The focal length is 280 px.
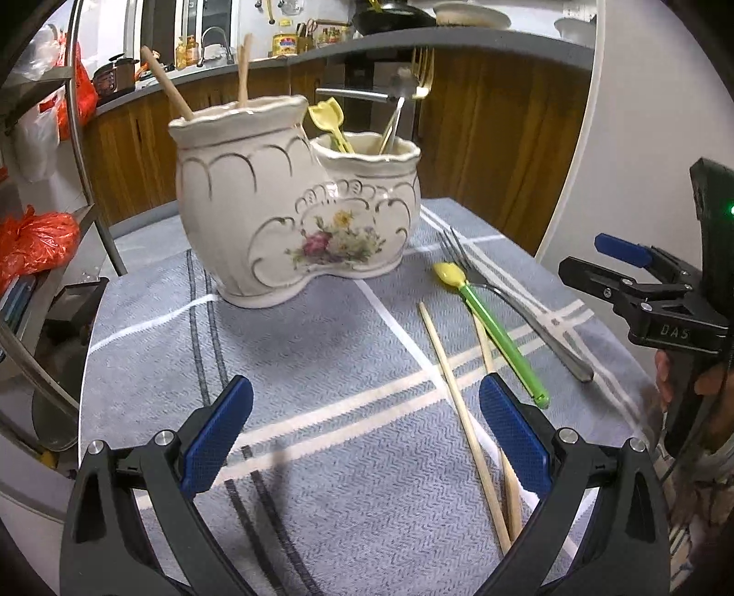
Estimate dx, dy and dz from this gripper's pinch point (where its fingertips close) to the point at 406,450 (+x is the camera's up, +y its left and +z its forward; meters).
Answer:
(-0.042, -0.022, -0.002)

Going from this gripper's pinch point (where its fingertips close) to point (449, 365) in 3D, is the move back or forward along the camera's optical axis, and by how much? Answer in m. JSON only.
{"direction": "forward", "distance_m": 0.034}

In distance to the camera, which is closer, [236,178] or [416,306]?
[236,178]

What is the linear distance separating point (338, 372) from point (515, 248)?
23.4 centimetres

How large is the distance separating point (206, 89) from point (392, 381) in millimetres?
1562

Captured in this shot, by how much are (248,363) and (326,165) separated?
0.425 ft

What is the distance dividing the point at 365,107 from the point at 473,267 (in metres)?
0.722

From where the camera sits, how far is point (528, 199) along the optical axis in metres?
0.398

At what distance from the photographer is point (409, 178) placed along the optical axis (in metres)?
0.175

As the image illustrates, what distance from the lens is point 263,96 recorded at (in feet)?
3.700

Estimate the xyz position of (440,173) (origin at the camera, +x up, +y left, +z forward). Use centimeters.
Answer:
(28.1, -16.8, 56.3)

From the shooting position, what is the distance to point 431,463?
0.404 ft

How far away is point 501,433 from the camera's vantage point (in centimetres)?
8.7

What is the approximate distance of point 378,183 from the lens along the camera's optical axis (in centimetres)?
16.4

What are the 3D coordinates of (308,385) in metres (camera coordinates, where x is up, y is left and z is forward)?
(-0.048, 0.031, 0.153)

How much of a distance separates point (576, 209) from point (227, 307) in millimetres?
366

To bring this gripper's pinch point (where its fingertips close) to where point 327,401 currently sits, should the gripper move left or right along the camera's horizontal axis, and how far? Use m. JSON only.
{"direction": "left", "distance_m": 0.020}

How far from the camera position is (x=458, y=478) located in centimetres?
11.6

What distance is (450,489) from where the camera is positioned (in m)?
0.112

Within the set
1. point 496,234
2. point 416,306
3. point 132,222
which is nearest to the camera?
point 416,306

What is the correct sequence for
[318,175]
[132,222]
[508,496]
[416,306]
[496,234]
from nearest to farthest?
[508,496]
[318,175]
[416,306]
[496,234]
[132,222]

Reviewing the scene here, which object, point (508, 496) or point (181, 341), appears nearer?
point (508, 496)

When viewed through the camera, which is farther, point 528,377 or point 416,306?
point 416,306

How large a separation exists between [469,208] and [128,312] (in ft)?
1.897

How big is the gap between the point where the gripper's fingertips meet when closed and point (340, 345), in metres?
0.047

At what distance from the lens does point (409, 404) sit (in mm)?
147

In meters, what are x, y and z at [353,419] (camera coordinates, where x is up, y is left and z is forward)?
(-0.063, 0.006, 0.140)
